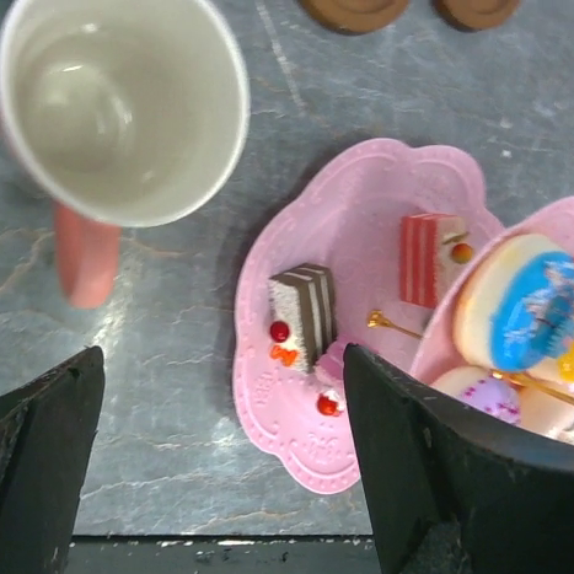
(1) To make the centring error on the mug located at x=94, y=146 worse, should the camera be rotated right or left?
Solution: right
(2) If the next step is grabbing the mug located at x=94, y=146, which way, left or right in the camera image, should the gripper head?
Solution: left
